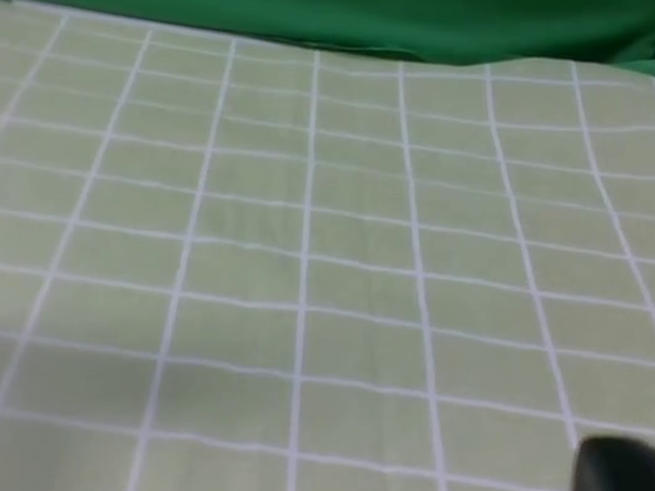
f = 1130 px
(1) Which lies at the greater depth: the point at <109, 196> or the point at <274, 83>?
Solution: the point at <274, 83>
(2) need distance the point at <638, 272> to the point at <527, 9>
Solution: roughly 21.1 cm
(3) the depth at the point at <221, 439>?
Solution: roughly 35.5 cm
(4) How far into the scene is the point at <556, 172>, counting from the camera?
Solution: roughly 53.9 cm
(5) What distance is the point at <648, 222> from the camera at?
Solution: roughly 51.0 cm
